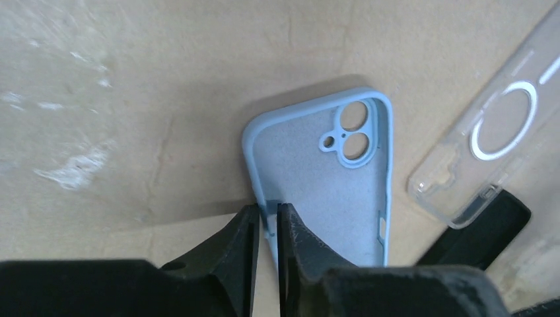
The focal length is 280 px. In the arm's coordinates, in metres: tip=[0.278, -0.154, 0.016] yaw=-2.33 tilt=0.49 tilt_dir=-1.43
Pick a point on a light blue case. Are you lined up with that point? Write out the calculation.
Light blue case: pixel (335, 187)
Going straight down, the gripper lands at: (267, 204)
Gap right in the picture ≈ 0.041 m
Gap up in the picture ≈ 0.003 m
Picture right, in the arm's axes = (cos(yaw), sin(yaw)) = (cos(-2.33), sin(-2.33)) = (-0.688, -0.725)
Picture up, in the arm's axes = (-sin(yaw), cos(yaw)) = (0.725, -0.688)
Move = gap right * picture right + gap up * picture up = 0.041 * (-0.688, -0.725) + 0.003 * (0.725, -0.688) = (-0.026, -0.032) m
New position = tip + move = (0.278, -0.154) + (-0.026, -0.032) = (0.252, -0.186) m
Length of the move = sqrt((-0.026)^2 + (-0.032)^2) = 0.041 m
Lined up (within 0.02 m)? 0.041 >= 0.02, so no
